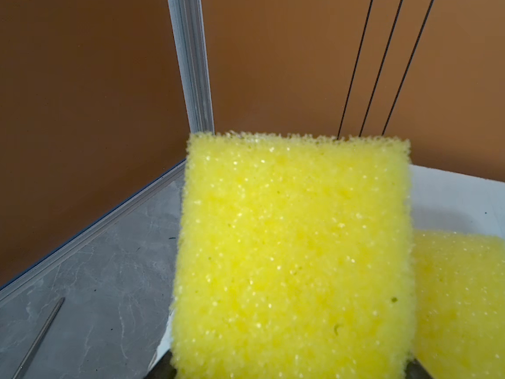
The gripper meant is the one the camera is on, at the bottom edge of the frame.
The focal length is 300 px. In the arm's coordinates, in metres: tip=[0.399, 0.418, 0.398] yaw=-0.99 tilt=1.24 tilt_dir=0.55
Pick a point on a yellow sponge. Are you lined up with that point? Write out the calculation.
Yellow sponge: pixel (293, 258)
Spot straight below the gripper: (295, 365)
Error right in the picture ≈ -0.003 m
Error up in the picture ≈ 0.014 m
Picture right, in the arm's axes = (cos(yaw), sin(yaw)) = (cos(-0.99), sin(-0.99)) = (0.549, -0.836)
Picture up, in the arm's axes = (-sin(yaw), cos(yaw)) = (0.836, 0.549)
Move = error right * picture right + error up * picture up = -0.003 * (0.549, -0.836) + 0.014 * (0.836, 0.549) = (0.010, 0.010) m
Goal = tip + move = (0.399, 0.418) + (0.010, 0.010) = (0.409, 0.428) m
Distance to move = sqrt(0.010^2 + 0.010^2) = 0.014 m
Lined up (within 0.02 m)? 0.014 < 0.02, so yes
